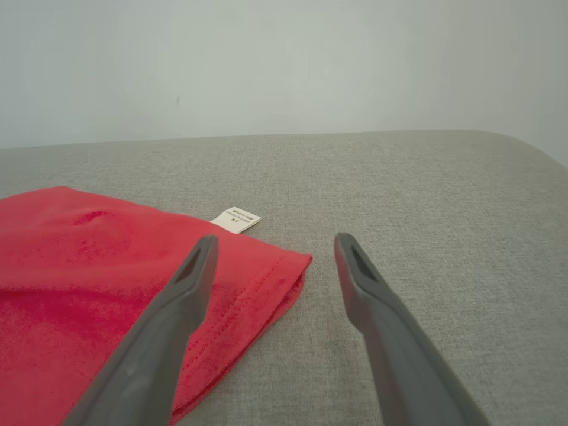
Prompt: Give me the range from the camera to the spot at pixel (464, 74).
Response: 469 millimeters

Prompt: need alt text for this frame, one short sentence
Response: A gripper's two fingers reach toward a piece of red fabric with a white tag.

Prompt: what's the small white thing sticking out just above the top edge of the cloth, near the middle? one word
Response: tag

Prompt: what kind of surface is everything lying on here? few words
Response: a plain grey surface

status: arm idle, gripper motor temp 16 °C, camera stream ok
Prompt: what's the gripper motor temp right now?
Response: 16 °C

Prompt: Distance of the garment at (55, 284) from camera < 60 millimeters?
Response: no

